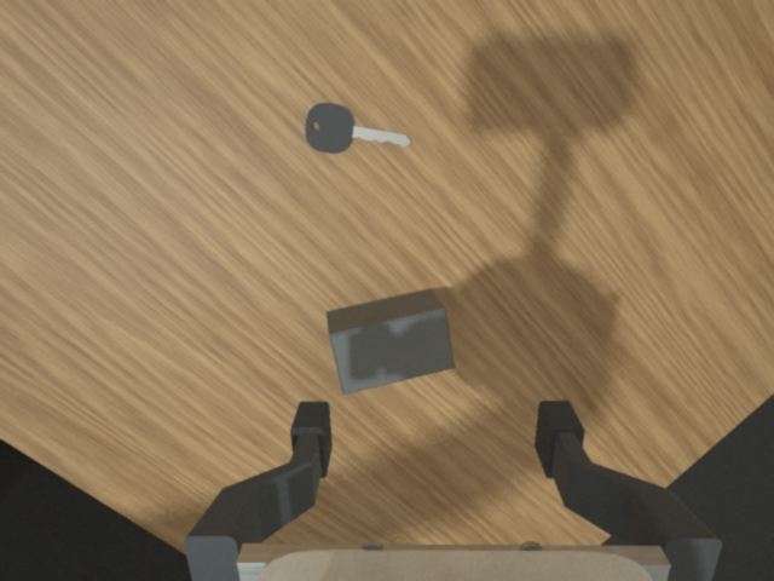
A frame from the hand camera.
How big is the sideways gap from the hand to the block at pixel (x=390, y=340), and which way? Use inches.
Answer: Should be 0.6 in left.
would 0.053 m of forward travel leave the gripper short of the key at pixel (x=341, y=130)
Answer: yes
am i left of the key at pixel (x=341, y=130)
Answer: no
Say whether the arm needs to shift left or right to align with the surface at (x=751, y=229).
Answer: Right, as far as I can tell.
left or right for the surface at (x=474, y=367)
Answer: For the surface at (x=474, y=367), it's right.
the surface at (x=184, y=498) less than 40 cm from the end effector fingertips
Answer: yes
